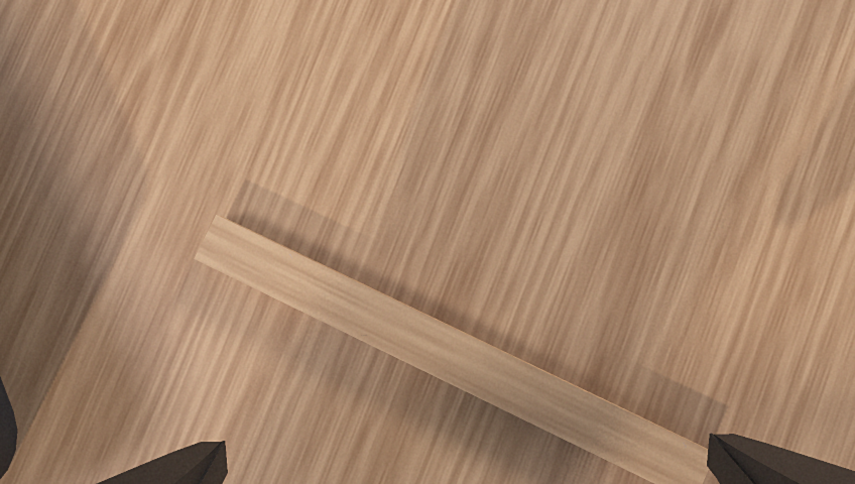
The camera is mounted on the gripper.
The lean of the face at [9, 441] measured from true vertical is 0 deg.
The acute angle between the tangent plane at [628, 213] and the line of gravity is 90 deg.
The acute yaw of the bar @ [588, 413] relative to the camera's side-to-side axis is 25 deg.
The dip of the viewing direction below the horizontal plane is 84 deg.
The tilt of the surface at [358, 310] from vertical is 90 deg.
